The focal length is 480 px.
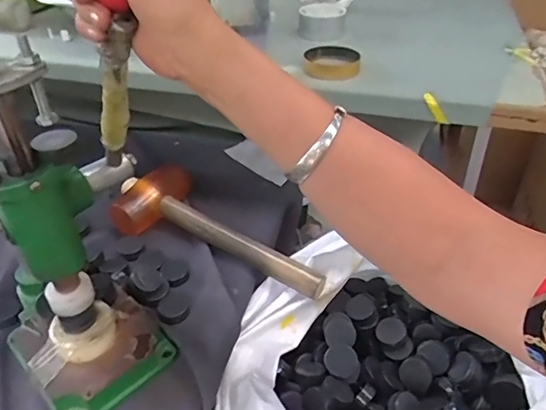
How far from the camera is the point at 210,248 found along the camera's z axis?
59.1 centimetres

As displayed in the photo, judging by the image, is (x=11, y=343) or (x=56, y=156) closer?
(x=56, y=156)

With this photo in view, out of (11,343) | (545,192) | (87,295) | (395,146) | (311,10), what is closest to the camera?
(395,146)

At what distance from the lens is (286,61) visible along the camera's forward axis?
597mm

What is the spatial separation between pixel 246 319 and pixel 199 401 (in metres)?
0.121

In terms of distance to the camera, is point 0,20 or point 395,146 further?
point 0,20

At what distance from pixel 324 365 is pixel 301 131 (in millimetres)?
300

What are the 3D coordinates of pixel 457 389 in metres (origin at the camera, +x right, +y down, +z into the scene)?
(0.189, 0.189, 0.495)

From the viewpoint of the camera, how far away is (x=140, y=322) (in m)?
0.481

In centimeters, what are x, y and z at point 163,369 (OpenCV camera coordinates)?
(-10.7, 16.2, 47.1)

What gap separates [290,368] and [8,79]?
0.379 metres

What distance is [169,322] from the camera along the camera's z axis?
0.514m

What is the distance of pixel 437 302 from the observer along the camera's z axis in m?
0.337

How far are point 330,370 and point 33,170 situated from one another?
349 mm

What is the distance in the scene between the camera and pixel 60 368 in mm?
437

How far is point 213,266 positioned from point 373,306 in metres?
0.195

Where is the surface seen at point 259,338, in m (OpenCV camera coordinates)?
(-0.016, 0.151, 0.541)

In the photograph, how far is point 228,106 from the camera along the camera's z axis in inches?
12.22

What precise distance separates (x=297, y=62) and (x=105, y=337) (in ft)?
1.244

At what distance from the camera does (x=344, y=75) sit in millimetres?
573

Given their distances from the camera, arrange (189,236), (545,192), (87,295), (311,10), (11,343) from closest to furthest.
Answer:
(87,295), (11,343), (189,236), (311,10), (545,192)

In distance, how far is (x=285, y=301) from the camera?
1.821 feet
